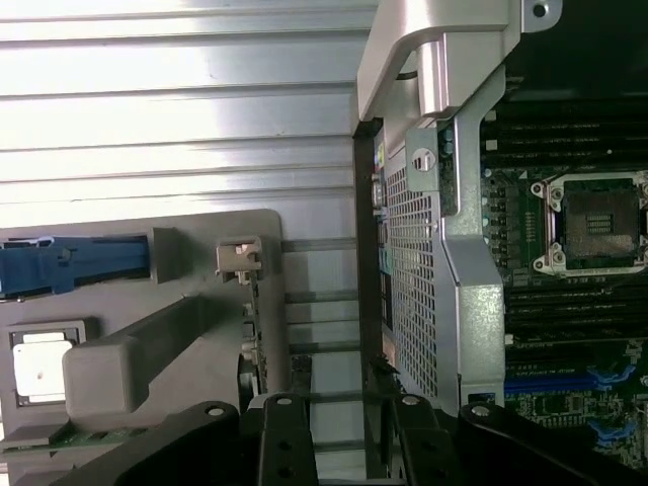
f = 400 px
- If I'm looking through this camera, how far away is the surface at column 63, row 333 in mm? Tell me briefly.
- It's about 280 millimeters away.
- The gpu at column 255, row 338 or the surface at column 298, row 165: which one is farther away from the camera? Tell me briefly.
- The surface at column 298, row 165 is further away.
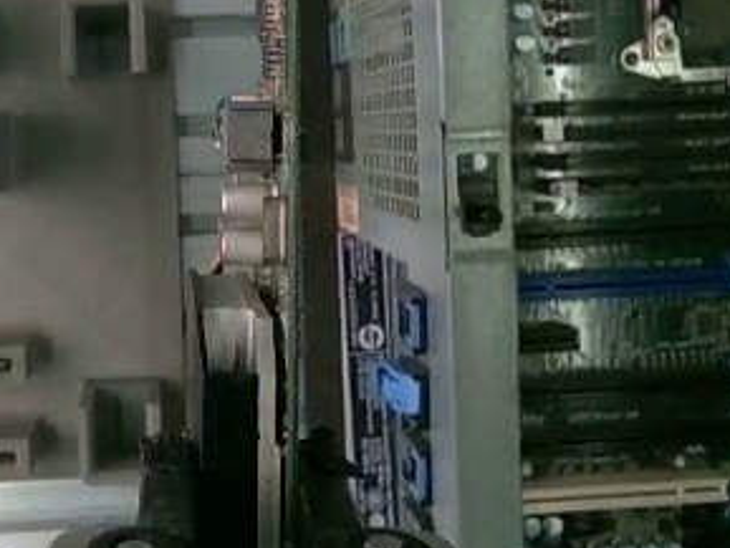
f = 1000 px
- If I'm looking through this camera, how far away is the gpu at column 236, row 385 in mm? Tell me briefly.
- It's about 143 millimeters away.
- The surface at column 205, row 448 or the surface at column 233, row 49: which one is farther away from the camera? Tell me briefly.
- The surface at column 233, row 49 is further away.
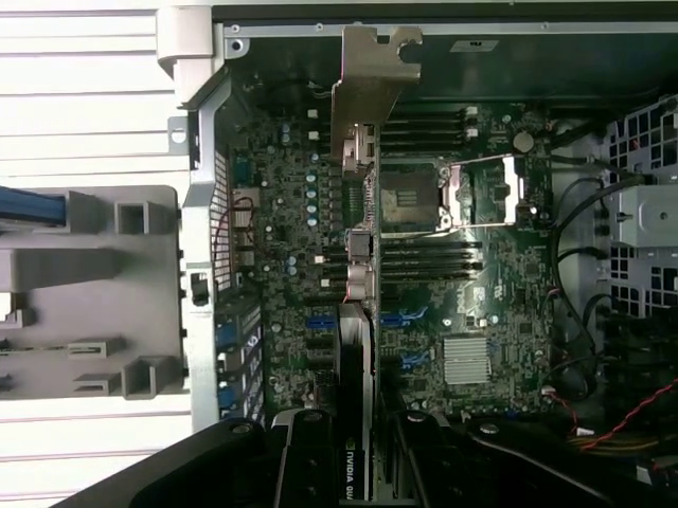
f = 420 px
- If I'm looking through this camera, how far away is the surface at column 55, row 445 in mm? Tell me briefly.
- It's about 418 millimeters away.
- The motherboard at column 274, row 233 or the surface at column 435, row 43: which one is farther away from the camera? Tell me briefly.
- The motherboard at column 274, row 233 is further away.
